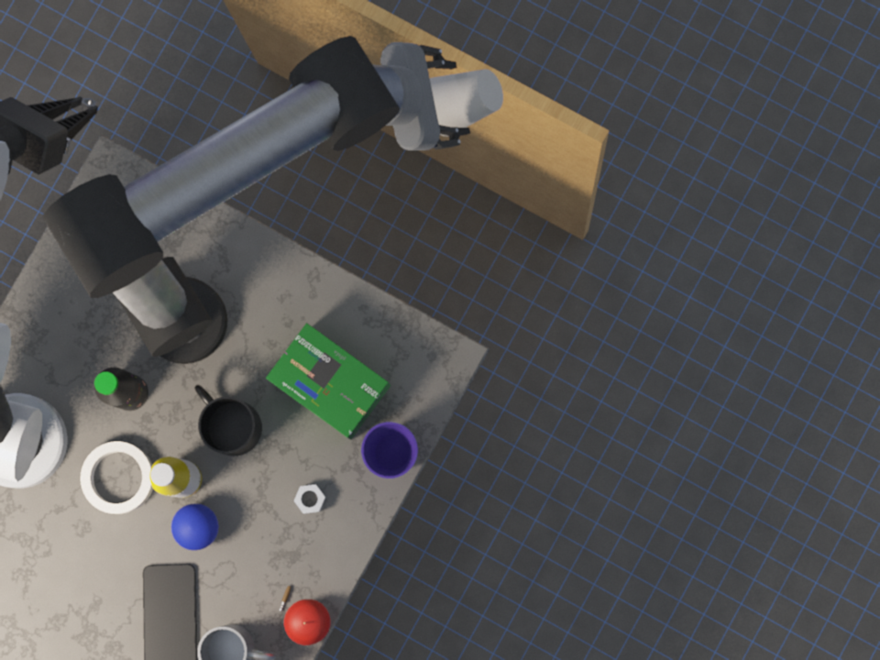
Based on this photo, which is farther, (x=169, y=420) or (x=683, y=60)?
(x=683, y=60)

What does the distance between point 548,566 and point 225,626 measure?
0.868 metres

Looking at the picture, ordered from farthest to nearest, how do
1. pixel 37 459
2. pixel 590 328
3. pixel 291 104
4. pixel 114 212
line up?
1. pixel 590 328
2. pixel 37 459
3. pixel 291 104
4. pixel 114 212

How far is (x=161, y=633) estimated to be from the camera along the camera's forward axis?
9.190 ft

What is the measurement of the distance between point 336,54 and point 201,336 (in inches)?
25.12

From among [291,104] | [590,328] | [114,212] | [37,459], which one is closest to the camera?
[114,212]

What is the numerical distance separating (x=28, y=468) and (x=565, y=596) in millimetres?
1117

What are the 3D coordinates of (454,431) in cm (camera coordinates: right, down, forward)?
(2.5, 18.0, 349.0)

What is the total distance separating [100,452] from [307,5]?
71.1 centimetres

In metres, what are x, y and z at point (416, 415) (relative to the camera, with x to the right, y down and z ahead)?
(-0.034, 0.123, 2.828)

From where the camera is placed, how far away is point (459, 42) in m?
3.567

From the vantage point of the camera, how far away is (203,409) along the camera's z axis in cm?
276.2

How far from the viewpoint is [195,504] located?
2.783m

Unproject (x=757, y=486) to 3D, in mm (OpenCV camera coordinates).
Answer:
(559, 275, 3457)

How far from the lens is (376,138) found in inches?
139.91

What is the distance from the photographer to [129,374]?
274.3 cm

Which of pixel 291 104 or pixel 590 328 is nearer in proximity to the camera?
pixel 291 104

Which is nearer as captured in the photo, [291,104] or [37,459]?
[291,104]

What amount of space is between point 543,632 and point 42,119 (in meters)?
1.365

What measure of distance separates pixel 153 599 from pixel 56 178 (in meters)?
1.050

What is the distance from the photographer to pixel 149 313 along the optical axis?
250.6 centimetres

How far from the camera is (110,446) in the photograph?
2818mm

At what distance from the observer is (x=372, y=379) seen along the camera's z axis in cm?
277.5
